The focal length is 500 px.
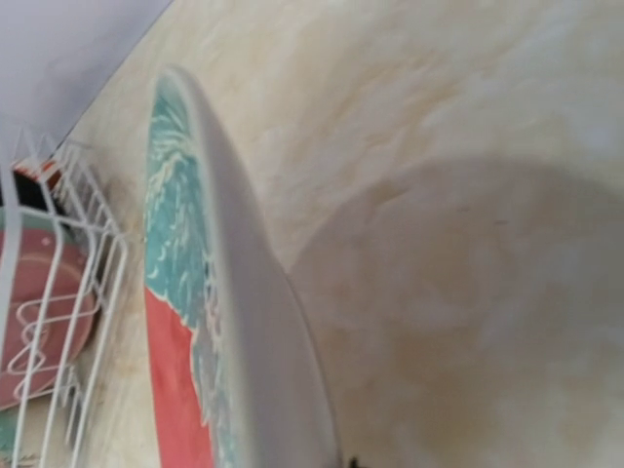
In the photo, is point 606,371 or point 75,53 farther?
point 75,53

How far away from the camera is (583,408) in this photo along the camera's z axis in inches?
5.64

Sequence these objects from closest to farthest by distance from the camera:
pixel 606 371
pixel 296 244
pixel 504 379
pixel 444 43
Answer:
pixel 606 371 → pixel 504 379 → pixel 444 43 → pixel 296 244

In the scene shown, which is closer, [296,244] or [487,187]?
[487,187]

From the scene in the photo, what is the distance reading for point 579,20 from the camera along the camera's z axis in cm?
15.6

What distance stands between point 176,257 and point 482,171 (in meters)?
0.122

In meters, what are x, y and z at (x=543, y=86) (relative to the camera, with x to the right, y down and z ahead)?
(0.085, -0.053, 0.166)

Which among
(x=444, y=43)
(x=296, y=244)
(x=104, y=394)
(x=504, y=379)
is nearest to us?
(x=504, y=379)

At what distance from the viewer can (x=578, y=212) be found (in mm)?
153

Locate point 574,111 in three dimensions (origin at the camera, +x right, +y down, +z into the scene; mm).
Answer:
(92, -42, 156)

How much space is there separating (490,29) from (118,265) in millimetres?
380

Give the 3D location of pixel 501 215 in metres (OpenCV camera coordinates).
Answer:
(0.071, -0.007, 0.175)

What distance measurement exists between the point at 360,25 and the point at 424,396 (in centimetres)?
17.9

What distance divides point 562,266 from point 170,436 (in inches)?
7.18

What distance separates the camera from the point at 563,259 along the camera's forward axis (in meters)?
0.155

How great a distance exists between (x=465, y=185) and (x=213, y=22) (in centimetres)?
26.5

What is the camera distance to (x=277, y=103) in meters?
0.286

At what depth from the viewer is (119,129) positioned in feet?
1.615

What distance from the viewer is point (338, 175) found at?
241 millimetres

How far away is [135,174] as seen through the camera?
442 mm

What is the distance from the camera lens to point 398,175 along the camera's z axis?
8.39 inches

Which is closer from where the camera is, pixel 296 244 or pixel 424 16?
pixel 424 16

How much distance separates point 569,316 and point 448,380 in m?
0.054
